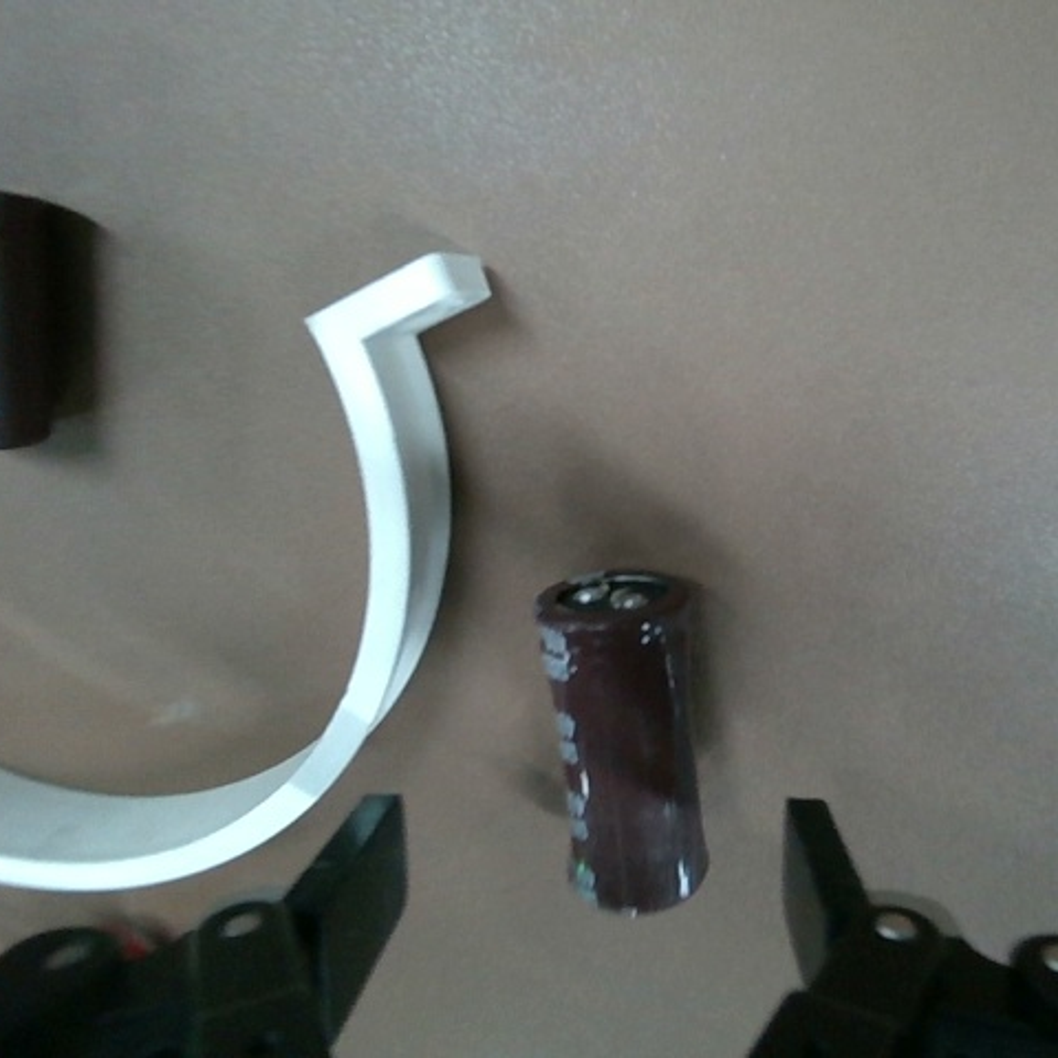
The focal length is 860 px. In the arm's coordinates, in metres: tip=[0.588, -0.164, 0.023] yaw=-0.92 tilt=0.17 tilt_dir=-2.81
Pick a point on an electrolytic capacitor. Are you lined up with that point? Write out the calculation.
Electrolytic capacitor: at (624, 741)
Spot straight below the gripper: (592, 861)
Gap right in the picture ≈ 0.008 m
Gap up in the picture ≈ 0.028 m
Picture right, in the arm's axes = (cos(yaw), sin(yaw)) = (cos(-0.92), sin(-0.92)) = (0.606, -0.796)
Picture up, in the arm's axes = (-sin(yaw), cos(yaw)) = (0.796, 0.606)
Move = gap right · picture right + gap up · picture up = 0.008 · (0.606, -0.796) + 0.028 · (0.796, 0.606) = (0.027, 0.011) m
Target = tip + move = (0.588, -0.164) + (0.027, 0.011) = (0.615, -0.153) m
Length of the move = √(0.027² + 0.011²) = 0.029 m
Lined up (within 0.02 m)? 0.029 ≥ 0.02, so no
